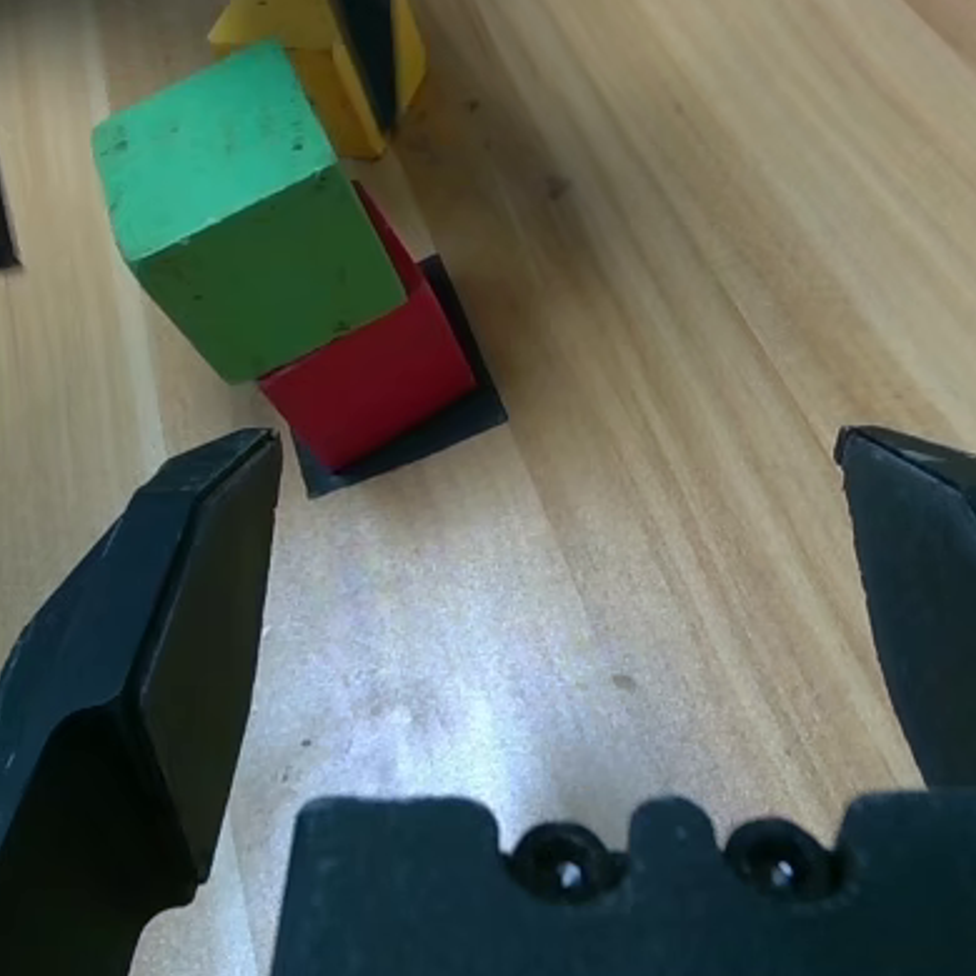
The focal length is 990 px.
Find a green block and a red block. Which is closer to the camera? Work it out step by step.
Green block: at (246, 236), depth ≈ 17.5 cm
Red block: at (389, 374), depth ≈ 21.6 cm
Compare the depths: 17.5 < 21.6
Closer: green block
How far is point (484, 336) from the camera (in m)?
0.241
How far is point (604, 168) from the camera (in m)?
0.258
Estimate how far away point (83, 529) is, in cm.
24.0
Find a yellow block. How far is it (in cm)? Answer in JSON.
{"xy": [284, 6], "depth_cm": 26.4}
